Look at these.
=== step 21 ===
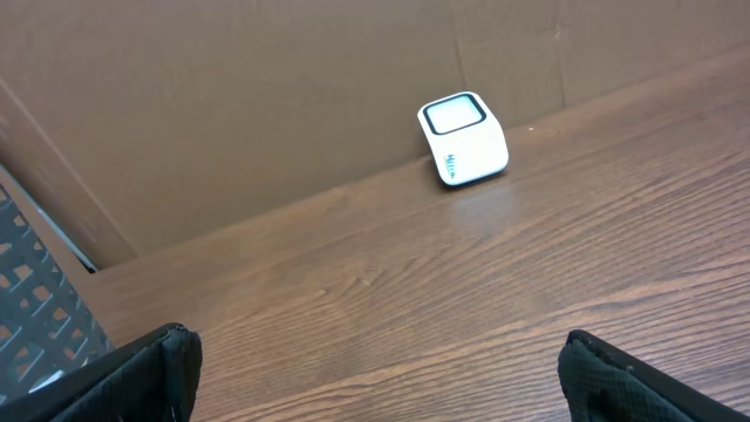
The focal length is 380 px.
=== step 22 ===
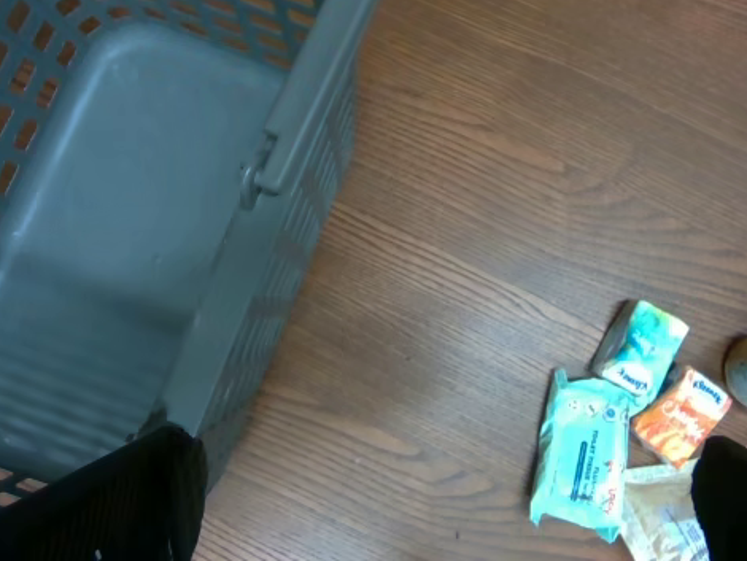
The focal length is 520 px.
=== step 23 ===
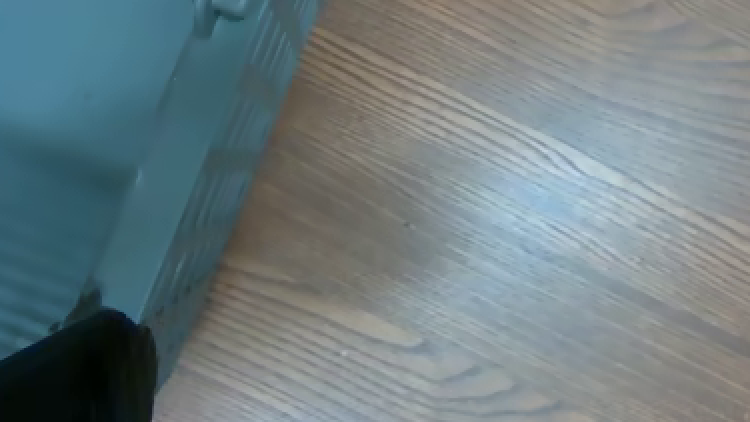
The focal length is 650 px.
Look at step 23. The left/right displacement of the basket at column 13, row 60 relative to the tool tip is 29 cm to the left.
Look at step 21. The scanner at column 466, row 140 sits 47 cm from the camera.
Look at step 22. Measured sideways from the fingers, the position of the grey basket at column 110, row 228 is 27 cm to the left.
